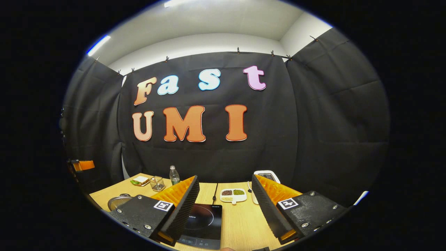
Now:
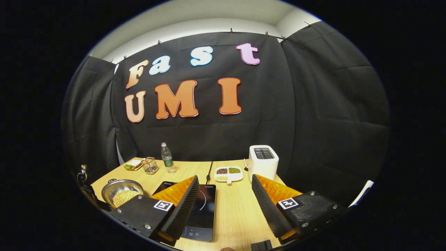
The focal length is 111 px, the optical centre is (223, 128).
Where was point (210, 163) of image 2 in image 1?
[215, 184]
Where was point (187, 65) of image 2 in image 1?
[195, 89]
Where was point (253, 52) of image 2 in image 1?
[260, 76]
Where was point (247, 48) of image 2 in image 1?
[253, 72]
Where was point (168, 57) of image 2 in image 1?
[176, 77]
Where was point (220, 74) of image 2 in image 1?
[227, 100]
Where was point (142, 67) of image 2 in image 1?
[150, 84]
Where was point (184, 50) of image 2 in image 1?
[193, 71]
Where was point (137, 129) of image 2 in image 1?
[143, 147]
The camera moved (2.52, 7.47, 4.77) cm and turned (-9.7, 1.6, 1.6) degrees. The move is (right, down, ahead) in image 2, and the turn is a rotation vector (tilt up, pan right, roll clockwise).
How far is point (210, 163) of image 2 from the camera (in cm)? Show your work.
Same point in image 1: (215, 184)
Lens distortion: too large to triangulate
Depth ~ 74.8 cm
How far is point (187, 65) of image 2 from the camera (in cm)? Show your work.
Same point in image 1: (195, 89)
Lens distortion: too large to triangulate
Depth ~ 71.2 cm
